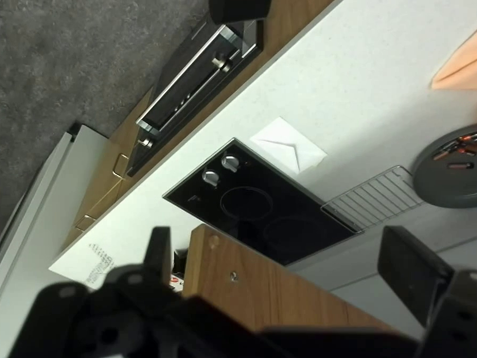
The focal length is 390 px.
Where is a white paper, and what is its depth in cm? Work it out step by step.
Location: (279, 139)
Endpoints: (277, 161), (300, 132)
Size in the image = √((300 − 277)² + (161 − 132)²) = 37 px
Physical size ≈ 8.9 cm
Distance from the camera = focal length × physical size ÷ size in the image = 390 × 8.9 ÷ 37 = 93.8 cm
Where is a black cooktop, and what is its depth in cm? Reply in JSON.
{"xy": [237, 192], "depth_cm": 100.6}
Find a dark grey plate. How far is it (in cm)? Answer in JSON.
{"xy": [451, 189], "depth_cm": 88.2}
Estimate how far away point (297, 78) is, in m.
0.766
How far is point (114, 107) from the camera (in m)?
2.021
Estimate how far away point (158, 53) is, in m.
1.770
